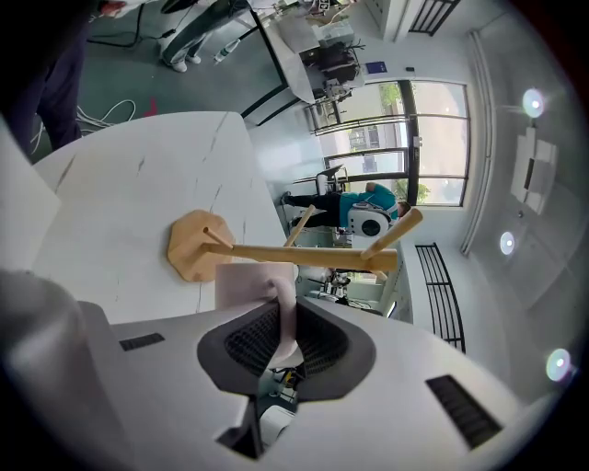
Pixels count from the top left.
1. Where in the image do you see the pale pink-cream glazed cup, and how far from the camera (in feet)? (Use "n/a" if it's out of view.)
(248, 281), 0.3 feet
